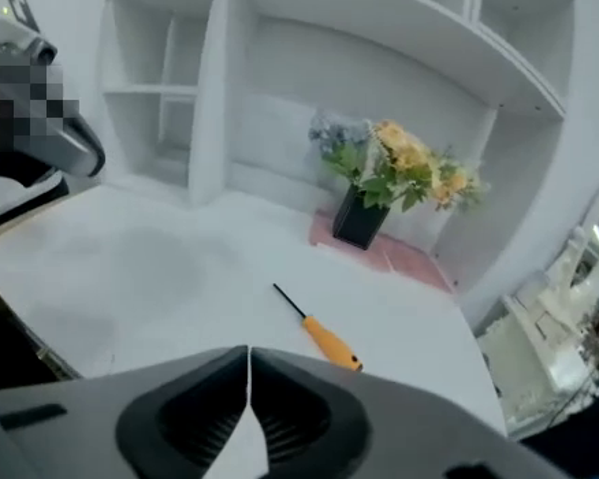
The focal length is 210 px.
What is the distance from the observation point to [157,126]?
52.0cm

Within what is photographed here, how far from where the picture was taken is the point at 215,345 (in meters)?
0.209

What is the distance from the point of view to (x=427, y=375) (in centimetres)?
27.7

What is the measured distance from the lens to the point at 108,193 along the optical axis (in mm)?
370

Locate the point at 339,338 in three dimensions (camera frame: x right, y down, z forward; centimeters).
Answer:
(6.2, 14.2, 28.5)

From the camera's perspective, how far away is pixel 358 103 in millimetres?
507

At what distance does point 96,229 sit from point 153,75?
47.9cm

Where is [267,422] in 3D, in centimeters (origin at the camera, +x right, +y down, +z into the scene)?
(-1.3, 9.7, 8.7)

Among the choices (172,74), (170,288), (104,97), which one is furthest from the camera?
(172,74)

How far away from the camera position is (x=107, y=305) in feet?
0.593

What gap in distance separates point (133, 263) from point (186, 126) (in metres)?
0.508

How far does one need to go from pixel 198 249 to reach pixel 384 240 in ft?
1.687

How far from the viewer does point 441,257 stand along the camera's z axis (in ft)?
2.014

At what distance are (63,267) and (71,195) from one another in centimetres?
76.8

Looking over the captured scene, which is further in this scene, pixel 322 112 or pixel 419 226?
pixel 419 226

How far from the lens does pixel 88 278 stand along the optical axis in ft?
0.632

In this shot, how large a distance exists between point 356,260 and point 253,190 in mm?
366

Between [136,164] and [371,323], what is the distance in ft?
2.379

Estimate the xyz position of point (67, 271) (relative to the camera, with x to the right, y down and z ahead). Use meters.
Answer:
(-0.329, 0.044, 0.181)

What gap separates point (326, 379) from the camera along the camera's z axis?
7.4 cm

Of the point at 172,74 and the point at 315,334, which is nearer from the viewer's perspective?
the point at 315,334

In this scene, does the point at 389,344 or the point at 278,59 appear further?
the point at 278,59

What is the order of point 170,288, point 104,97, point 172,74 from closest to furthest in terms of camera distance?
point 170,288 → point 104,97 → point 172,74
